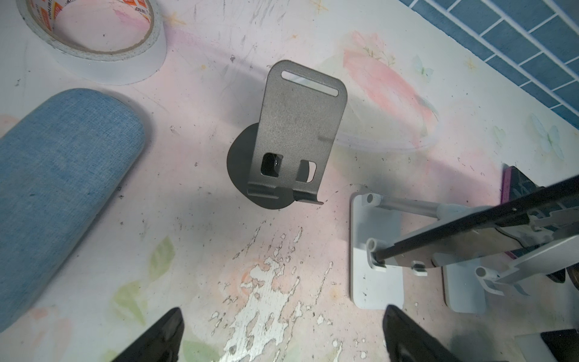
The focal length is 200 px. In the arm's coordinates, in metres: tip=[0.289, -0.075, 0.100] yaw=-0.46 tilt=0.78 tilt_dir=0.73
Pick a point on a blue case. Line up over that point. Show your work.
Blue case: at (56, 188)
Going straight down, the gripper lands at: (242, 286)
Gap right in the picture ≈ -0.125 m
Gap up in the picture ≈ 0.064 m
Picture right, in the arm's axes = (cos(yaw), sin(yaw)) = (cos(-0.46), sin(-0.46)) = (0.896, -0.444)
Picture up, in the arm's axes = (-sin(yaw), cos(yaw)) = (0.444, 0.896)
Move = gap right × picture right + gap up × picture up = -0.125 × (0.896, -0.444) + 0.064 × (0.444, 0.896) = (-0.084, 0.113) m
Goal = tip + move = (0.289, -0.075) + (-0.084, 0.113) = (0.205, 0.038) m
Distance to move = √((-0.084)² + 0.113²) = 0.141 m
Lined up before moving (within 0.02 m)? 0.141 ≥ 0.02, so no
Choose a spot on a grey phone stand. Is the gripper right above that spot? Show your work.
Grey phone stand: at (298, 131)
Going straight down, the gripper lands at: (242, 286)
Gap right in the picture ≈ 0.020 m
Gap up in the picture ≈ 0.104 m
Picture right, in the arm's axes = (cos(yaw), sin(yaw)) = (cos(-0.46), sin(-0.46)) = (0.896, -0.444)
Picture up, in the arm's axes = (-sin(yaw), cos(yaw)) = (0.444, 0.896)
Move = gap right × picture right + gap up × picture up = 0.020 × (0.896, -0.444) + 0.104 × (0.444, 0.896) = (0.064, 0.084) m
Goal = tip + move = (0.289, -0.075) + (0.064, 0.084) = (0.353, 0.009) m
Distance to move = √(0.064² + 0.084²) = 0.106 m
Lined up (within 0.02 m)? 0.106 ≥ 0.02, so no
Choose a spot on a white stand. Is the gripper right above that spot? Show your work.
White stand: at (372, 282)
Going straight down, the gripper lands at: (242, 286)
Gap right in the picture ≈ 0.133 m
Gap up in the picture ≈ -0.002 m
Picture right, in the arm's axes = (cos(yaw), sin(yaw)) = (cos(-0.46), sin(-0.46)) = (0.896, -0.444)
Picture up, in the arm's axes = (-sin(yaw), cos(yaw)) = (0.444, 0.896)
Move = gap right × picture right + gap up × picture up = 0.133 × (0.896, -0.444) + (-0.002) × (0.444, 0.896) = (0.118, -0.061) m
Goal = tip + move = (0.289, -0.075) + (0.118, -0.061) = (0.407, -0.136) m
Distance to move = √(0.118² + (-0.061)²) = 0.133 m
Lined up (within 0.02 m)? 0.133 ≥ 0.02, so no
